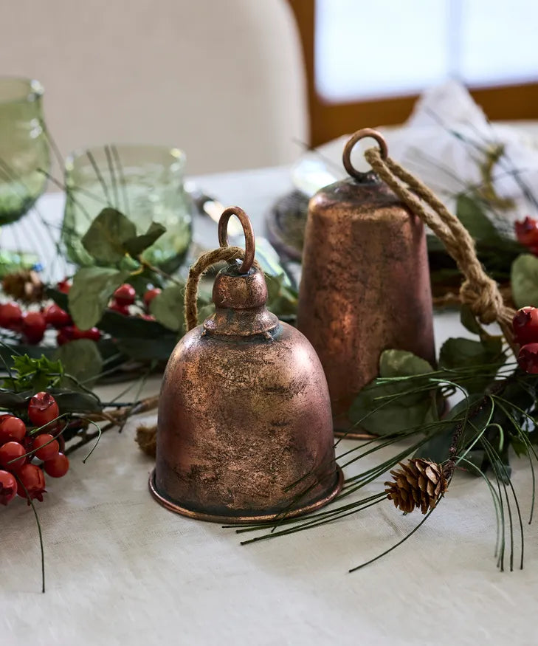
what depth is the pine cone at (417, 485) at The camera sees the pine cone at (417, 485) at a depth of 72 centimetres.
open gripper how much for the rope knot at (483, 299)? Edge to edge, the rope knot at (483, 299) spans 2 centimetres.
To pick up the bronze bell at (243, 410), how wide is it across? From the image, the width of the bronze bell at (243, 410) is estimated at 9 centimetres.
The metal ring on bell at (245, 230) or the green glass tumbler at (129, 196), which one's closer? Of the green glass tumbler at (129, 196) and the metal ring on bell at (245, 230), nearest the camera position is the metal ring on bell.
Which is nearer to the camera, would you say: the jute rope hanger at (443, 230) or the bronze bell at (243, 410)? When the jute rope hanger at (443, 230) and the bronze bell at (243, 410) are compared by distance to the camera, the closer is the bronze bell.
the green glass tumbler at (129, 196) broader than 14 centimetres no
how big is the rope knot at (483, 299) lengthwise The estimate for the length of the rope knot at (483, 299) is 3 centimetres.
